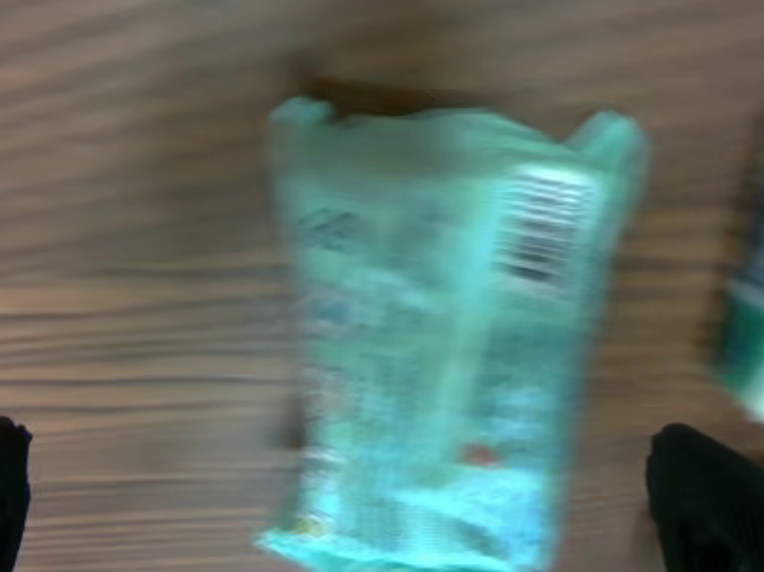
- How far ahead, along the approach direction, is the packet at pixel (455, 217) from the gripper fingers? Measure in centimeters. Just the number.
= 5.4
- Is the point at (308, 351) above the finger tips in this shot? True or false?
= True
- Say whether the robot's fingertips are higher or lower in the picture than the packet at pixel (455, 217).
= Lower
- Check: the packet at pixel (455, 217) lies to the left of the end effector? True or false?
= False
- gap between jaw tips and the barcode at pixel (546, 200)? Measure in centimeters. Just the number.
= 7.3
